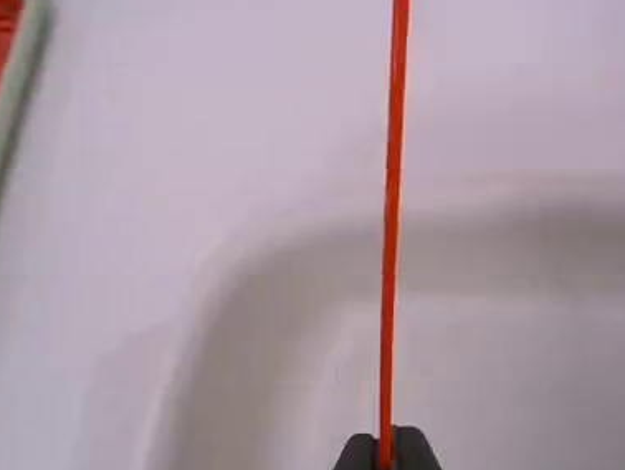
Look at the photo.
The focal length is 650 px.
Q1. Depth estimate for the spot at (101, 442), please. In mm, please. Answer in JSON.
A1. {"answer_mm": 237}

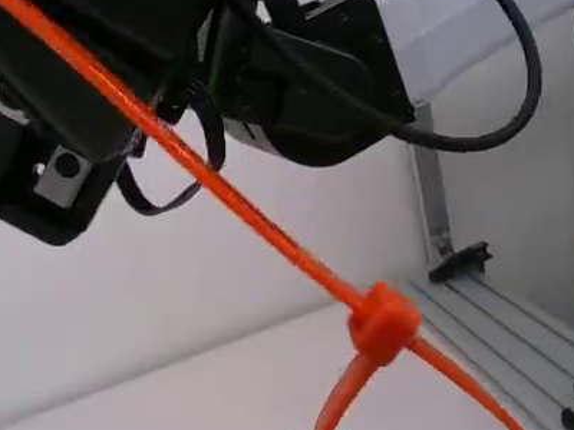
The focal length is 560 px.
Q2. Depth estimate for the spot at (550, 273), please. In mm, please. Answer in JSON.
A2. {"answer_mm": 1085}

